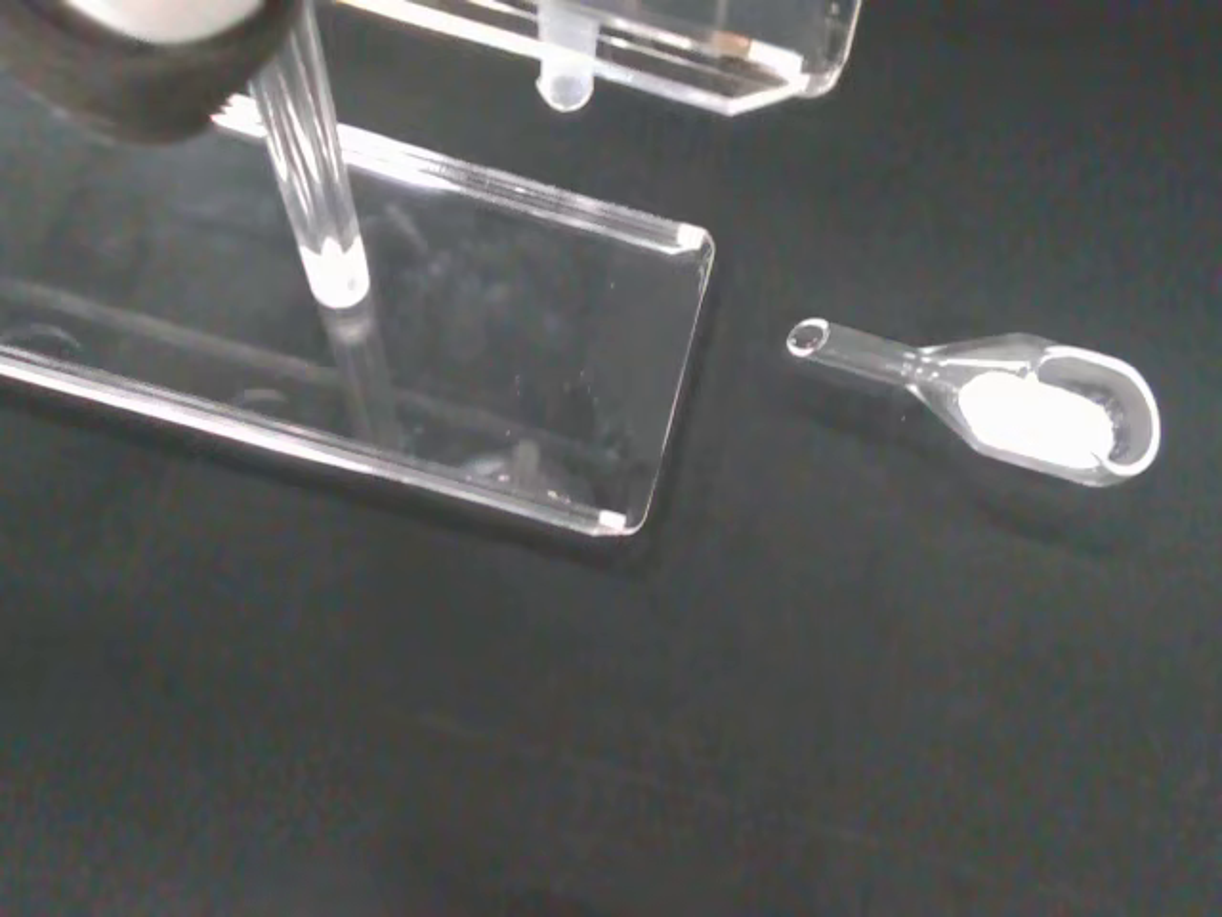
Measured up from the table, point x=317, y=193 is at 5.7 centimetres.
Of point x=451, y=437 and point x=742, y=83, point x=451, y=437 is lower.
